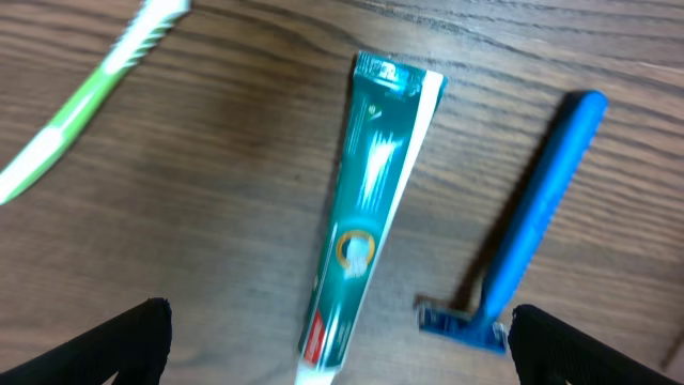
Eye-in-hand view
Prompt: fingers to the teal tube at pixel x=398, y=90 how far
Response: around 7.9 cm

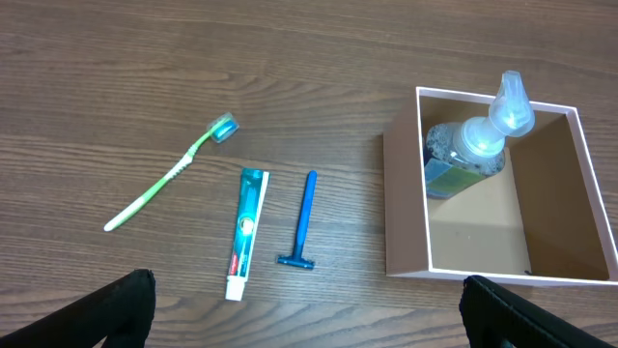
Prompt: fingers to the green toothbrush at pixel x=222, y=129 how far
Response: around 31.7 cm

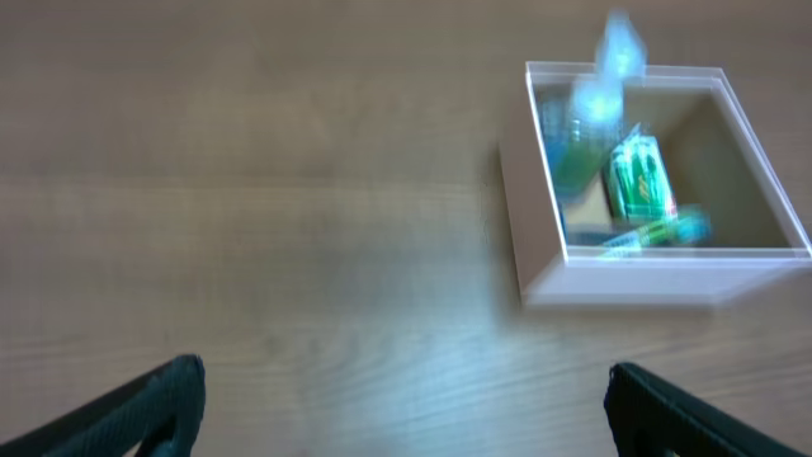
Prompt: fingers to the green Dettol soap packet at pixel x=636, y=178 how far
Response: around 39.9 cm

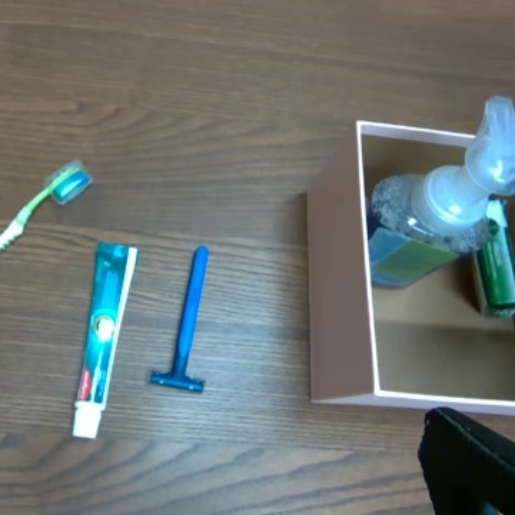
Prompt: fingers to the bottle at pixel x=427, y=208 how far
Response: around 25.0 cm

